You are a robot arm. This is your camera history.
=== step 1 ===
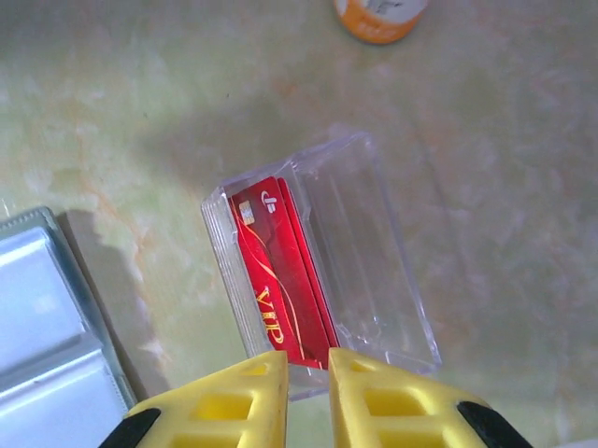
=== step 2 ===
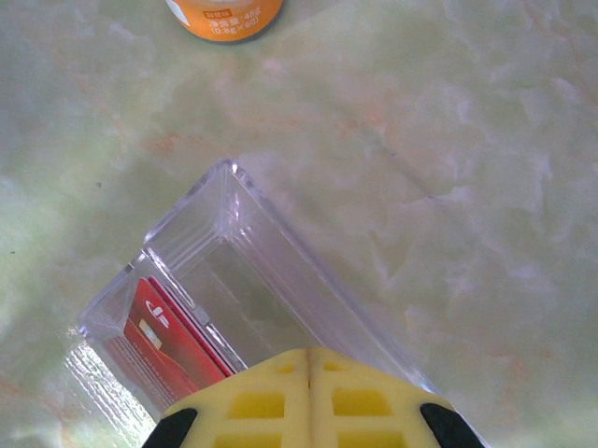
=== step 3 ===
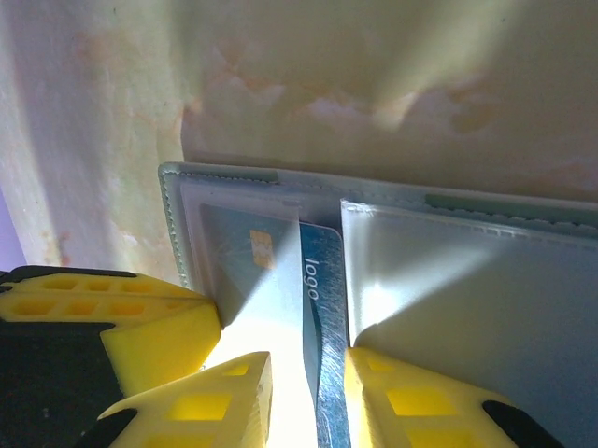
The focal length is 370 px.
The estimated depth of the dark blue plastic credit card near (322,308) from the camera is 9.0 centimetres.
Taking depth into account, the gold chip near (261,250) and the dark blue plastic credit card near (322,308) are 2.3 centimetres apart.
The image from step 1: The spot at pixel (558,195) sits 22.0 centimetres from the camera.
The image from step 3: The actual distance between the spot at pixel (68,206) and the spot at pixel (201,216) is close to 20.4 centimetres.
